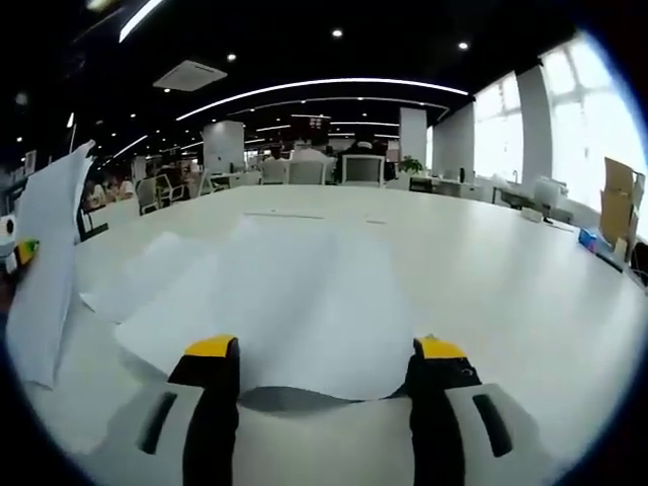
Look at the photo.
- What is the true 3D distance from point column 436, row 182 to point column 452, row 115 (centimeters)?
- About 281 cm
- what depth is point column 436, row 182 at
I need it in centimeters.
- About 303 cm
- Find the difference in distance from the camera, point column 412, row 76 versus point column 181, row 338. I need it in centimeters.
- About 266 cm
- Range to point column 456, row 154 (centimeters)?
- About 404 cm
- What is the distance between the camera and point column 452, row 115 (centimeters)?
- About 394 cm
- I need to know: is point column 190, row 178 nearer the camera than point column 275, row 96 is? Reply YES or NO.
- YES
